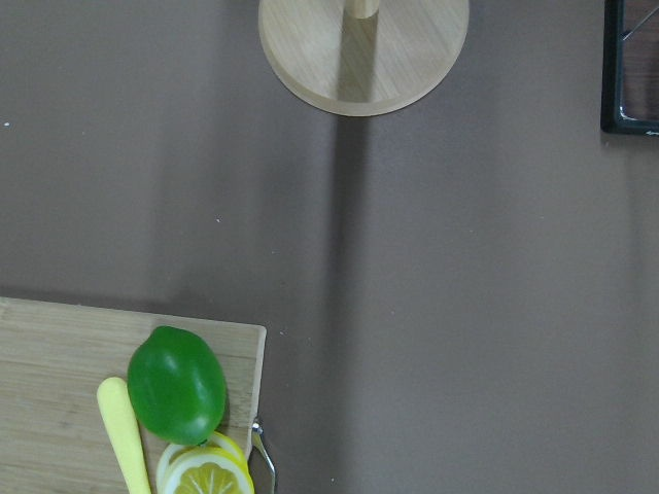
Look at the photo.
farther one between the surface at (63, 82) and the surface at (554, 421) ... surface at (63, 82)
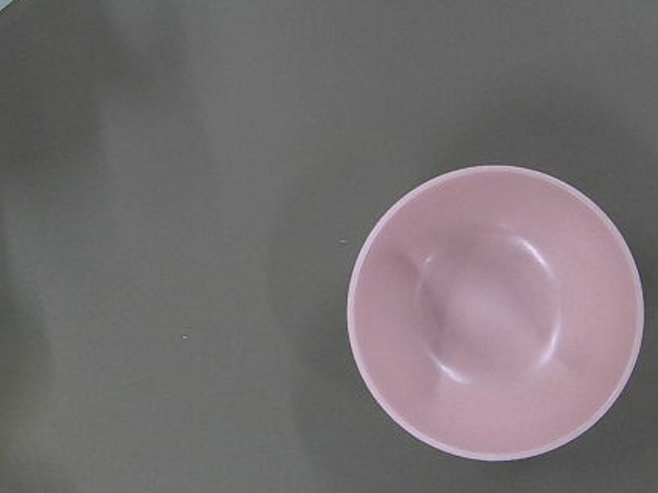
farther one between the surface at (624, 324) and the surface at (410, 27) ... surface at (410, 27)
